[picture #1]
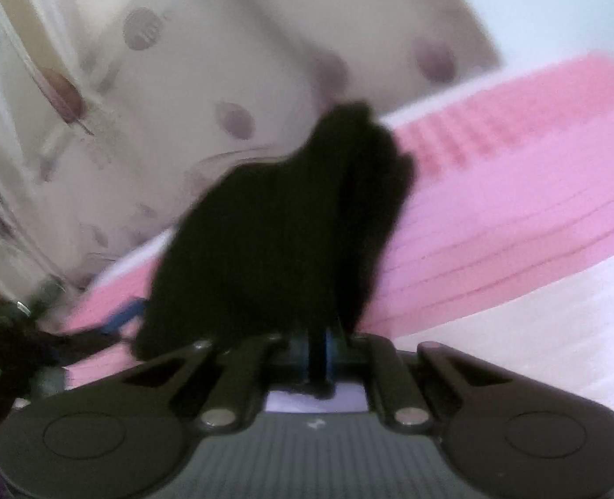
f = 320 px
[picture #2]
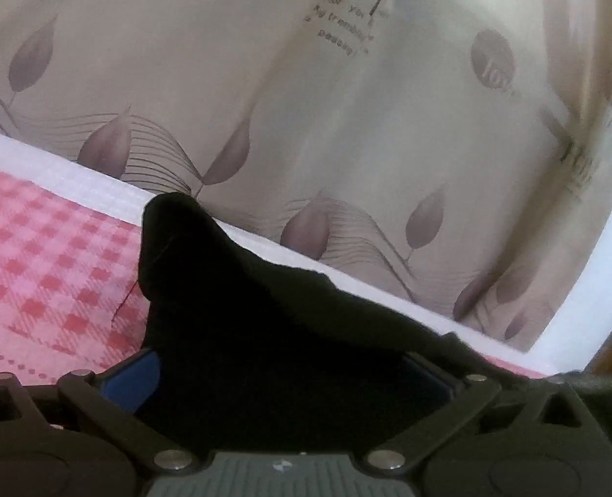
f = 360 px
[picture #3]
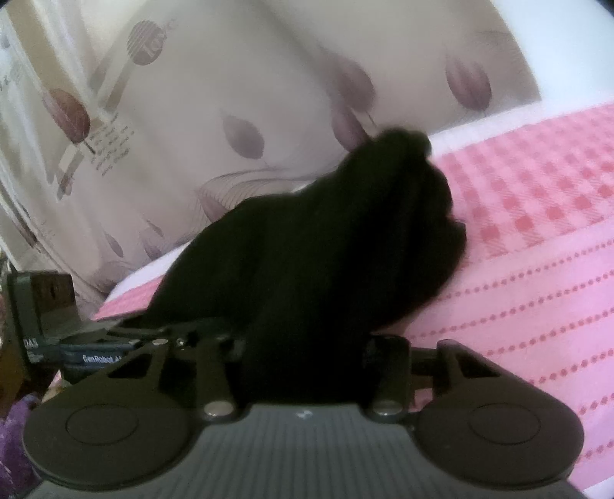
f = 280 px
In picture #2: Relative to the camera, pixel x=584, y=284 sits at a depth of fifty-nine centimetres.
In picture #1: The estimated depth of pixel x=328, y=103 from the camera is forty-five centimetres.
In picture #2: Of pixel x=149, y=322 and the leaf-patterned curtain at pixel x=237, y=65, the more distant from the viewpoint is the leaf-patterned curtain at pixel x=237, y=65.
